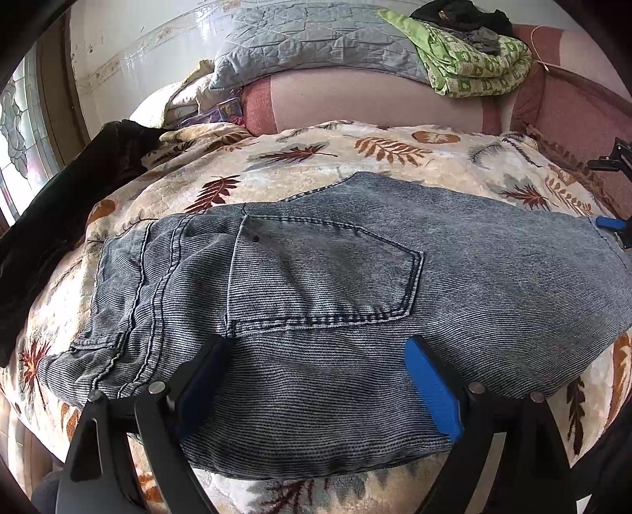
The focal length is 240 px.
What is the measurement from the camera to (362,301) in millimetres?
128

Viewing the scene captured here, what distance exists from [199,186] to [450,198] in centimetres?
33.6

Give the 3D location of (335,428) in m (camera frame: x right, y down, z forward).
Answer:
(0.009, 0.063, 0.084)

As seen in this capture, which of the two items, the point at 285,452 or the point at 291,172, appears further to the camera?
the point at 291,172

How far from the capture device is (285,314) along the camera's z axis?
11.5 cm

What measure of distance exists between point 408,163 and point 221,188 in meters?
0.272

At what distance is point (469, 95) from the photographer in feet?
1.402

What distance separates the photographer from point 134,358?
0.330ft

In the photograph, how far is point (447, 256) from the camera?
158mm

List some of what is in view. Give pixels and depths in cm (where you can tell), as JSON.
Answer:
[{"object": "back pocket", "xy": [324, 272], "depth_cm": 13.7}, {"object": "leaf-print blanket", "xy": [277, 159], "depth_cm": 36.6}, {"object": "black garment", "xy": [60, 222]}, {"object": "grey quilt", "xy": [316, 34]}, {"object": "green patterned blanket", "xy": [474, 60]}]

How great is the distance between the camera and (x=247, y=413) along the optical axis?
0.086 m

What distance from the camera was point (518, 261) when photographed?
0.144m

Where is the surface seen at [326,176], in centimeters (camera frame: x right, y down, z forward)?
(1.5, -12.1, 29.4)

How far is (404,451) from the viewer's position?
0.247 feet

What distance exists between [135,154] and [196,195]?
0.439 metres

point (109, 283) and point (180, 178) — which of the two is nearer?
point (109, 283)

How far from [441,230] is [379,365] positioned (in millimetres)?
134

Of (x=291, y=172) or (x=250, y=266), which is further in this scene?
(x=291, y=172)
